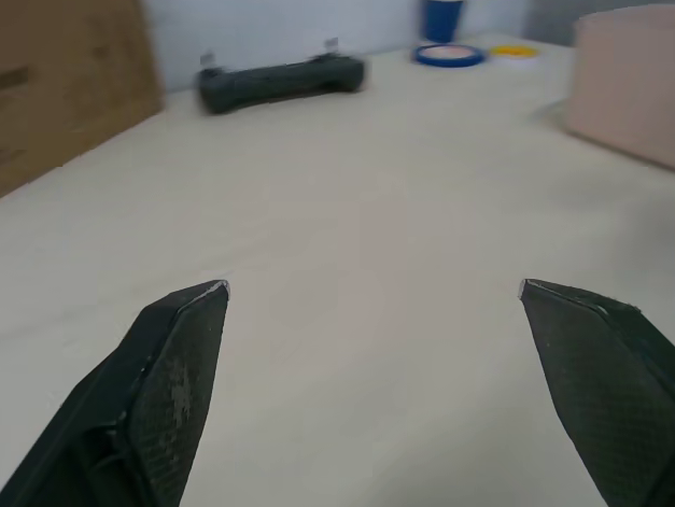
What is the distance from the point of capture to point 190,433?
0.241 ft

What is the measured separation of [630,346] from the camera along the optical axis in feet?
0.216

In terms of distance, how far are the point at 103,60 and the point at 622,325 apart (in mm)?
477

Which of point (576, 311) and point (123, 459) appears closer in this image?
point (123, 459)

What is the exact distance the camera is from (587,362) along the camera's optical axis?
76 millimetres

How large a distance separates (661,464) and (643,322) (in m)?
0.021

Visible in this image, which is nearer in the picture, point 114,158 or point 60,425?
point 60,425

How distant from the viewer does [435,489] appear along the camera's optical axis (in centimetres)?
12.9

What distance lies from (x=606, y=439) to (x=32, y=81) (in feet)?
1.445

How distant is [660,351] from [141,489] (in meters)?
0.078

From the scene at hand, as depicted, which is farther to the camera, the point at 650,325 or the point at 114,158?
the point at 114,158

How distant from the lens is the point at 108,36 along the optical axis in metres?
0.408

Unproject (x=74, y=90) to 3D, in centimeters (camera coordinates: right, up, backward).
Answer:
(-23.9, 14.8, -38.7)

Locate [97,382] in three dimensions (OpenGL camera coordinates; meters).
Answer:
(-0.034, -0.018, -0.060)

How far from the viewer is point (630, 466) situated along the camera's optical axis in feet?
0.214

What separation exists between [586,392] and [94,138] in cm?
45.9

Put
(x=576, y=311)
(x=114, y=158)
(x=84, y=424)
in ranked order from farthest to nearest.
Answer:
(x=114, y=158)
(x=576, y=311)
(x=84, y=424)

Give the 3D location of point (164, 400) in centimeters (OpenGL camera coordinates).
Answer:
(-2.6, -2.2, -6.4)

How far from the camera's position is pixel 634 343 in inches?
2.59

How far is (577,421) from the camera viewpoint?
79 millimetres

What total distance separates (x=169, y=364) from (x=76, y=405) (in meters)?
0.013

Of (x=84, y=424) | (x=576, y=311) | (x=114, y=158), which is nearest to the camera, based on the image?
(x=84, y=424)

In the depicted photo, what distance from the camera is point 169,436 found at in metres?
0.066
